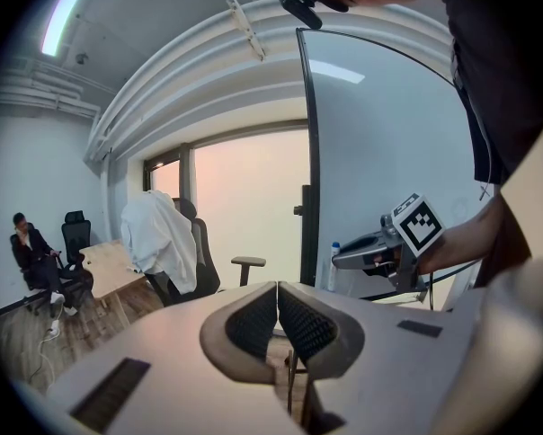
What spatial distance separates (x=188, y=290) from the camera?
621 millimetres

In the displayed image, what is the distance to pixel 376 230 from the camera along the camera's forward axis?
11.22 inches

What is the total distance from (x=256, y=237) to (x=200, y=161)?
39.12 inches

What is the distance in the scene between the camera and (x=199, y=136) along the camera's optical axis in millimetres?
1123

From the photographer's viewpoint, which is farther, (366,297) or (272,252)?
(272,252)

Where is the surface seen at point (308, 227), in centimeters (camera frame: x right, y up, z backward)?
(8.3, -2.3, -29.6)

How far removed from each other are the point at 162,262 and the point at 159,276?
10.0 centimetres

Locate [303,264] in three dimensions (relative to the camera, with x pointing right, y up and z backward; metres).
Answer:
(0.076, -0.113, -0.308)

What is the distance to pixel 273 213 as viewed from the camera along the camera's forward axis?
3.775 feet

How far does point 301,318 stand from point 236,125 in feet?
4.293

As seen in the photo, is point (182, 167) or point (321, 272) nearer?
point (321, 272)

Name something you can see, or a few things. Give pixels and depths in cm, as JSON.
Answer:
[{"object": "white cloth", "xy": [159, 235], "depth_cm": 51.0}]

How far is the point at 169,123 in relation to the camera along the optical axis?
96.4cm

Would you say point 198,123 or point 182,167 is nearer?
point 198,123

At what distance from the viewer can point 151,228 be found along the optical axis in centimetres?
49.0

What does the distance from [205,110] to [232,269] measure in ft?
4.841

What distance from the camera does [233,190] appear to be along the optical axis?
1222 millimetres

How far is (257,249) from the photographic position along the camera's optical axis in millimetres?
1234
